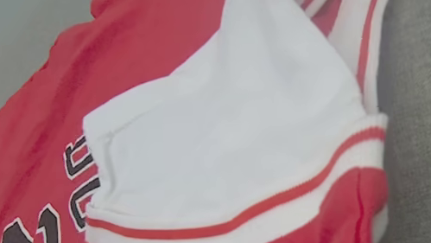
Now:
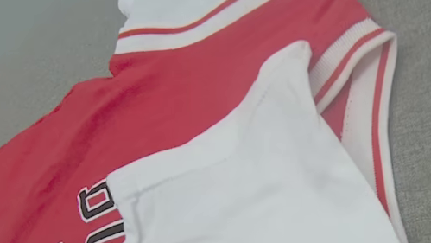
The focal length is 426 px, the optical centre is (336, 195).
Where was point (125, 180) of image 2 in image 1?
[97, 122]
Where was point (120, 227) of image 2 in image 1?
[98, 177]
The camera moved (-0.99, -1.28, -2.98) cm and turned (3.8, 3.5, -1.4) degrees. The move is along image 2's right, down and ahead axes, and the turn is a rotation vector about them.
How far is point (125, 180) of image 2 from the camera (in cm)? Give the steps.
In image 1: (97, 122)
Lens distortion: small
Without the rotation = (97, 122) rotated by (-3.8, -3.5, 1.4) degrees = (66, 142)
Parallax in x = 66 − 125 = -59 px
Pixels from centre = 66 − 336 = -270 px
Depth = (focal length × move right − pixels from centre × move ahead) / parallax = (426 × (-0.99) − (-270) × (-2.98)) / (-59) = (-421.74 − 804.6) / (-59) = -1226.34 / (-59) = 20.8 cm
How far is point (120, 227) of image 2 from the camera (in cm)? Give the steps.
In image 1: (98, 177)
Lens distortion: small
Without the rotation = (98, 177) rotated by (-3.8, -3.5, 1.4) degrees = (63, 199)
Parallax in x = 63 − 120 = -57 px
Pixels from centre = 63 − 336 = -273 px
Depth = (focal length × move right − pixels from centre × move ahead) / parallax = (426 × (-0.99) − (-273) × (-2.98)) / (-57) = (-421.74 − 813.54) / (-57) = -1235.28 / (-57) = 21.7 cm
